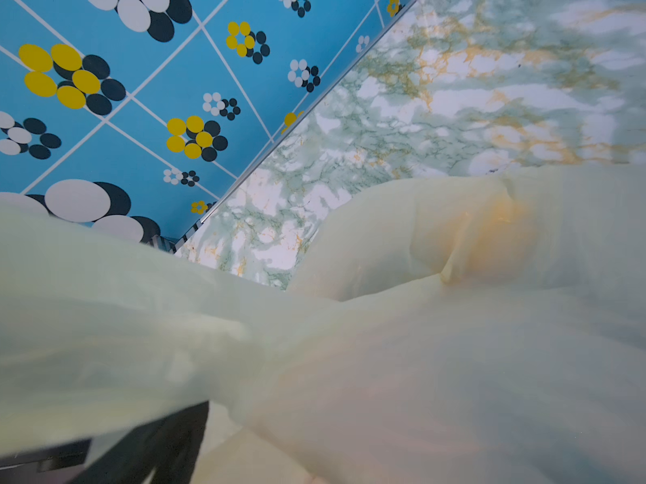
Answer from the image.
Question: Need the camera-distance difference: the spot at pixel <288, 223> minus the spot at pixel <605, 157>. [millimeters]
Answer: 165 mm

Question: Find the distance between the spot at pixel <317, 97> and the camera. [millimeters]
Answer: 574 mm

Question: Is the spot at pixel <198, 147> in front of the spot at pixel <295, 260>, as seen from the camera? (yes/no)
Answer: No

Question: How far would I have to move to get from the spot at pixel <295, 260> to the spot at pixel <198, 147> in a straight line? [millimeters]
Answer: 303 mm

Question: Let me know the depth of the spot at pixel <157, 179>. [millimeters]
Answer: 512 mm

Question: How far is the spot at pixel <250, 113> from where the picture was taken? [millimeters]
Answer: 523 mm

